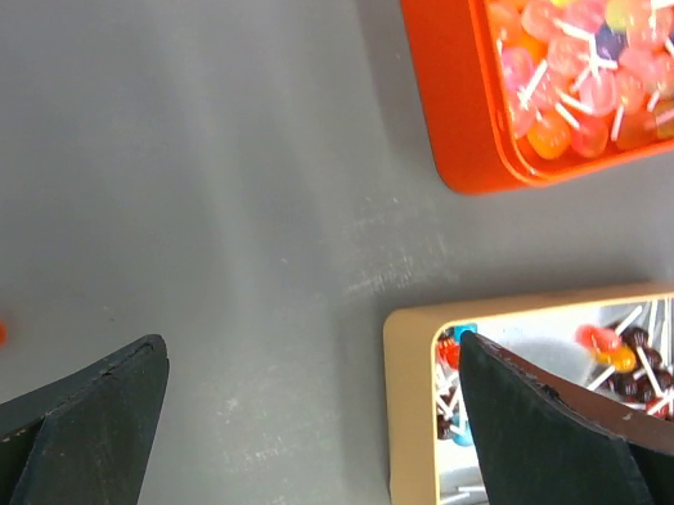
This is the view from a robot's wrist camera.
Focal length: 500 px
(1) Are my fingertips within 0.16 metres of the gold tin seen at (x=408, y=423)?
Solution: Yep.
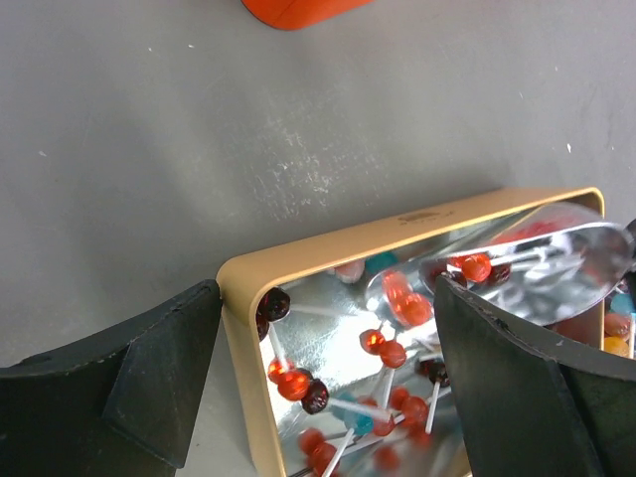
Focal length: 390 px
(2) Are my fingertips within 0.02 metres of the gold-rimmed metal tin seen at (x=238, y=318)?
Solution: Nope.
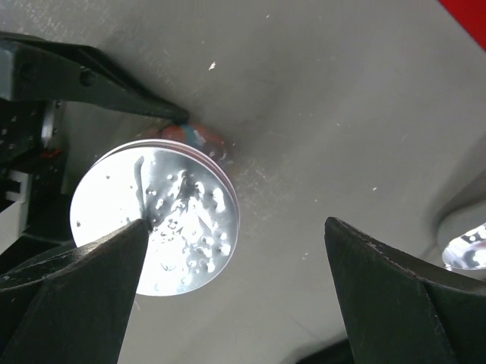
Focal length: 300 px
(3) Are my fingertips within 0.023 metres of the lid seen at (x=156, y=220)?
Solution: Nope.
